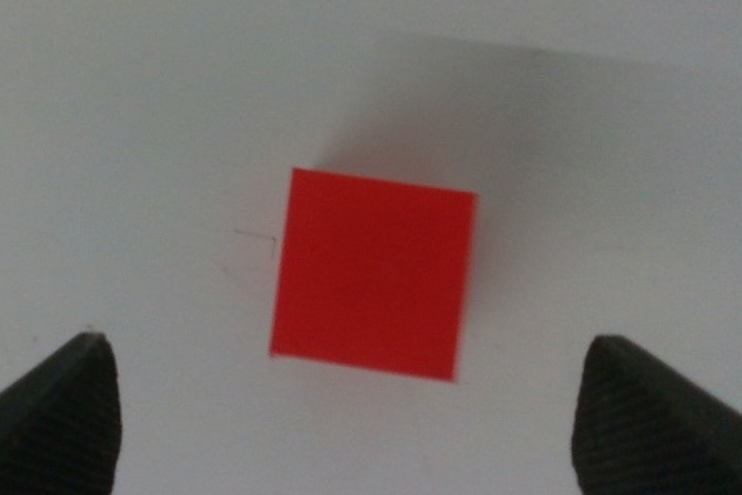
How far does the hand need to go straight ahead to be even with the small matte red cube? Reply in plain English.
Estimated 0.086 m.
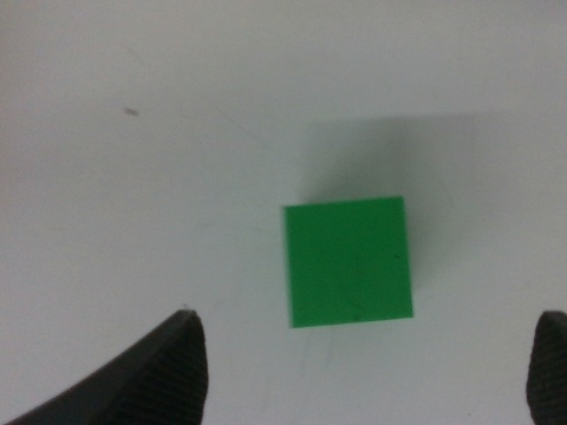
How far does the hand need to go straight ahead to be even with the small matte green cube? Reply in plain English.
Estimated 0.103 m.
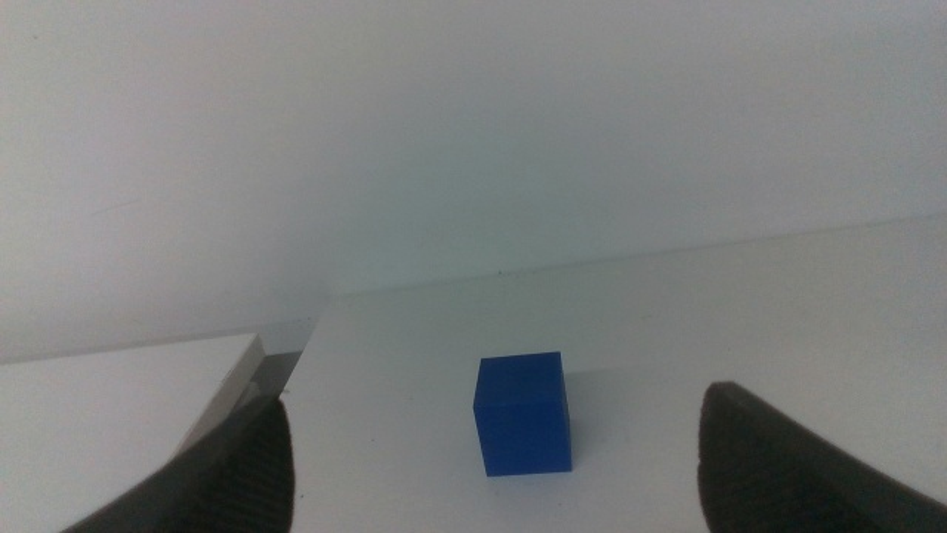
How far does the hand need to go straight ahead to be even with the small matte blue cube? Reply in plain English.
Estimated 0.218 m.
